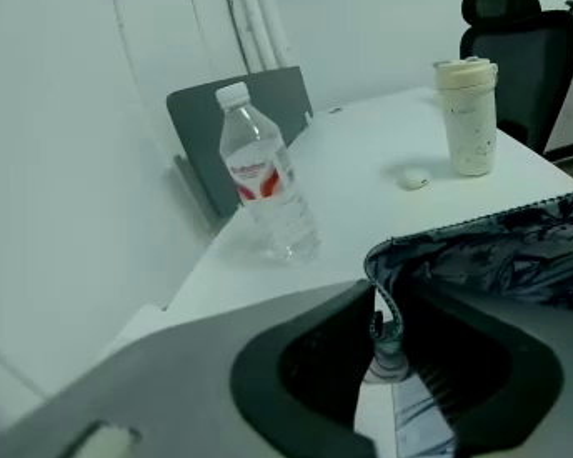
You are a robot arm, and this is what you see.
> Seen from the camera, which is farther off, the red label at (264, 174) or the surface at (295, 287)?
The surface at (295, 287)
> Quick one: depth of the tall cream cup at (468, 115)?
Approx. 0.252 m
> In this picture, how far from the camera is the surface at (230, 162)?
Approx. 0.266 m
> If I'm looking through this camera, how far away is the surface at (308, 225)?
Approx. 0.321 m
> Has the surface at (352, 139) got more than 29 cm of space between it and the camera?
Yes
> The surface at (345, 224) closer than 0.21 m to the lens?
No
